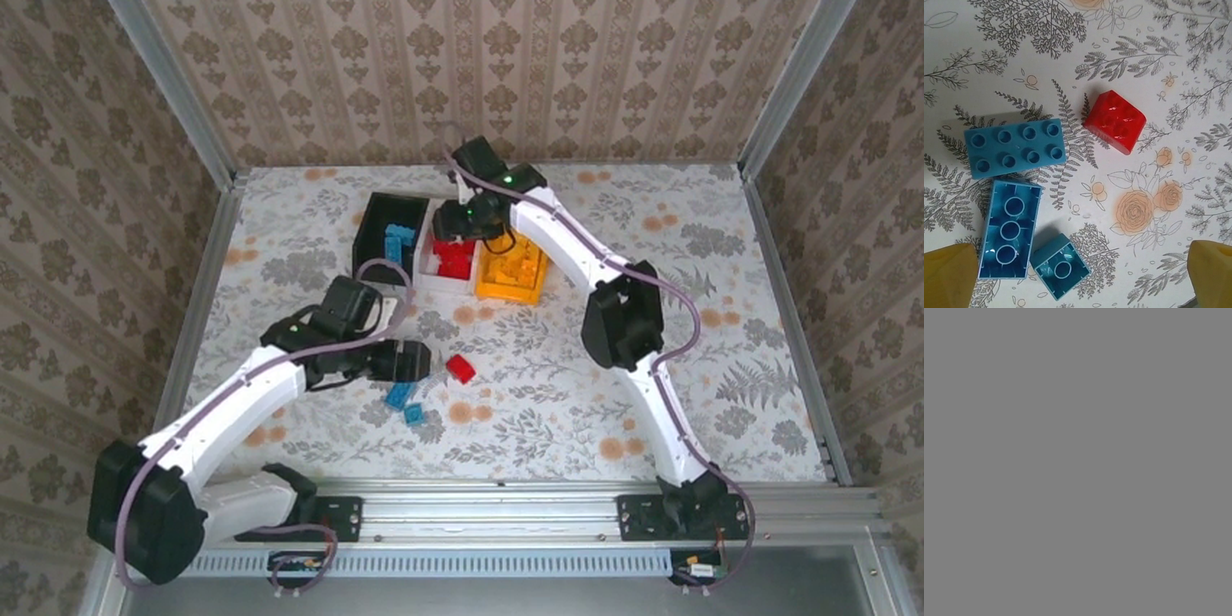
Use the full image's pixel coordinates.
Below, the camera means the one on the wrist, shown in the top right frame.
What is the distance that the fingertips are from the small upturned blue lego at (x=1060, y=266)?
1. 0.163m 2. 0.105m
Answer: 2
